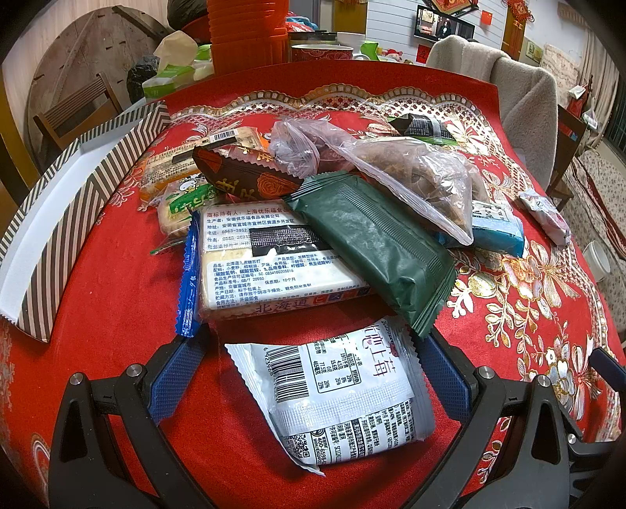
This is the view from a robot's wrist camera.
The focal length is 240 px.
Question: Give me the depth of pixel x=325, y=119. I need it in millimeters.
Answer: 258 mm.

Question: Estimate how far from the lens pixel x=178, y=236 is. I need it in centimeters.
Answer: 12.8 cm.

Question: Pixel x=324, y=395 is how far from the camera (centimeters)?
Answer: 8.1 cm.

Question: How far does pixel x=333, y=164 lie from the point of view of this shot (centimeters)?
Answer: 14.2 cm.

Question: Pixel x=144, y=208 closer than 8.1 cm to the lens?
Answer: No.

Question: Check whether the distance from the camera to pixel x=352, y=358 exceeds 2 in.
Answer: Yes.

